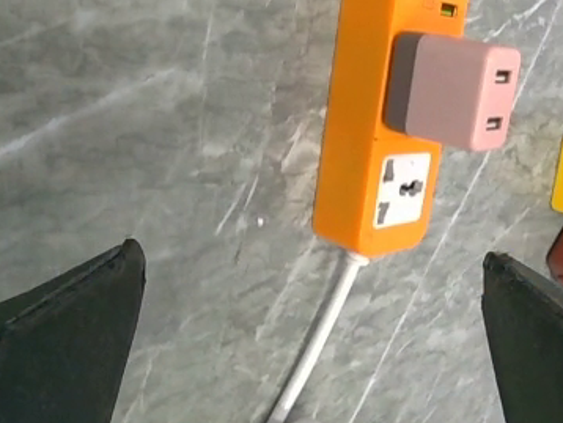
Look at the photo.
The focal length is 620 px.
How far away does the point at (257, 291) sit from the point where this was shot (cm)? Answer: About 28.3 centimeters.
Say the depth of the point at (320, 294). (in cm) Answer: About 31.3 centimeters.
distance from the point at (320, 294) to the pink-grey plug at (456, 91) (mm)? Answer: About 132 millimeters.
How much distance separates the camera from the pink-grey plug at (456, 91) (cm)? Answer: About 22.4 centimeters.
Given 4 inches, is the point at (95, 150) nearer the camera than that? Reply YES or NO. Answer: NO.
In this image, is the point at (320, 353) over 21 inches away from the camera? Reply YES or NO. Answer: NO.
